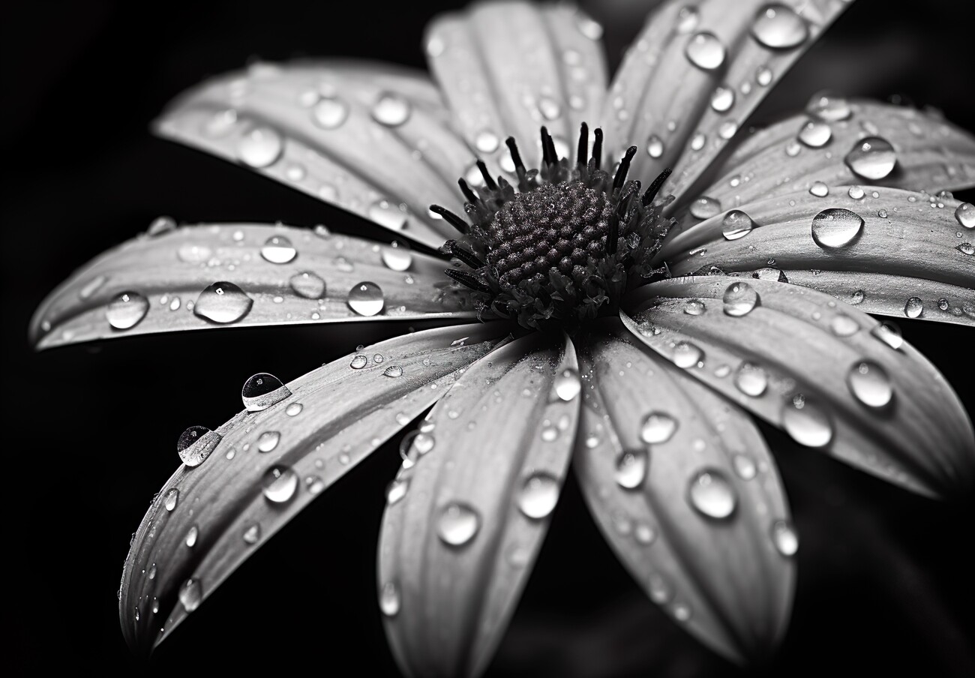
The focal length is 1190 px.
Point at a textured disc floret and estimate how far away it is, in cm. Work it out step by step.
Location: (556, 237)
Opposite edges: (448, 270), (670, 198)
Apparent size = sqrt((670 - 448)**2 + (270 - 198)**2) = 233 px
Actual size ~ 1.5 cm
Distance = focal length * actual size / apparent size = 1190 * 1.5 / 233 = 7.7 cm
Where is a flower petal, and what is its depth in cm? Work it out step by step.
Location: (253, 279)
Opposite edges: (49, 295), (444, 275)
Apparent size = sqrt((444 - 49)**2 + (295 - 275)**2) = 396 px
Actual size ~ 2.6 cm
Distance = focal length * actual size / apparent size = 1190 * 2.6 / 396 = 7.8 cm
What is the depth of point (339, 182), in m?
0.084
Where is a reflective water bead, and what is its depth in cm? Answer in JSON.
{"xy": [223, 304], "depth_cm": 7.5}
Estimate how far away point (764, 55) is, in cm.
8.0
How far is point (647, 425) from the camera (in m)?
0.063
